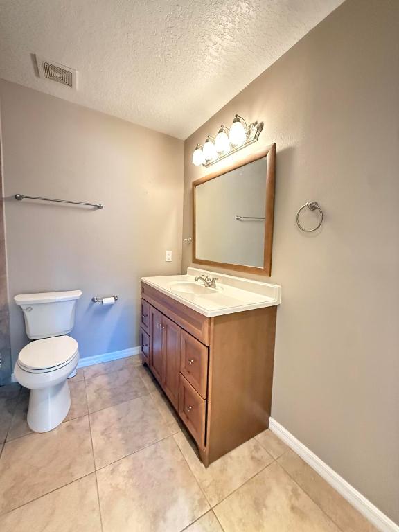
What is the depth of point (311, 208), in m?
1.162
